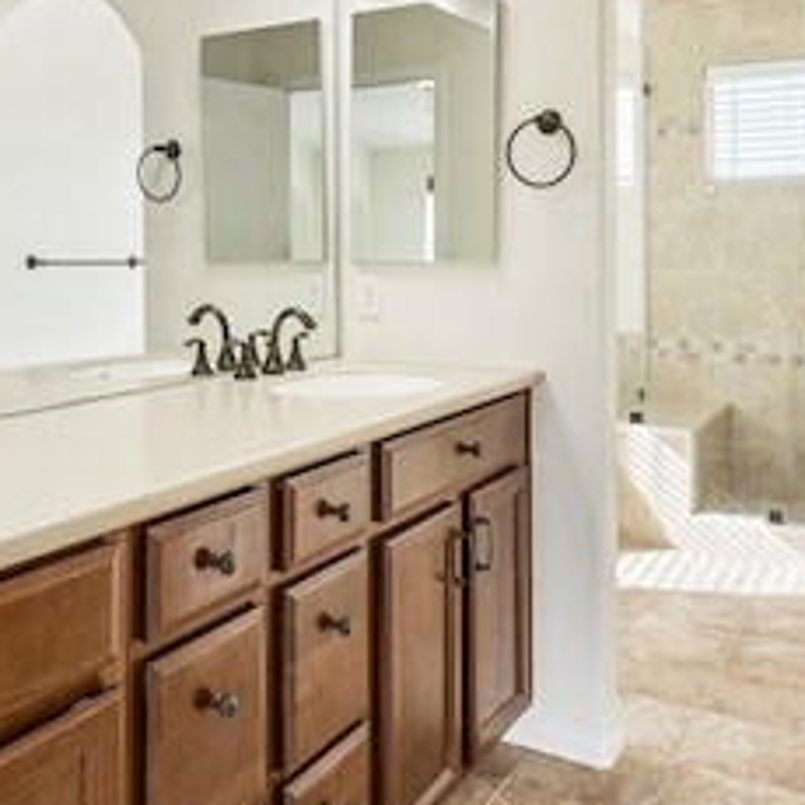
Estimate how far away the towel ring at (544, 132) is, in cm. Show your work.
Edge pixels: (542, 108), (542, 191)
True size ≈ 19.7 cm
Size in the image = 191 - 108 = 83 px
Focal length ≈ 1010 px
Depth = focal length × true size / size in the image = 1010 × 19.7 / 83 = 239.7 cm
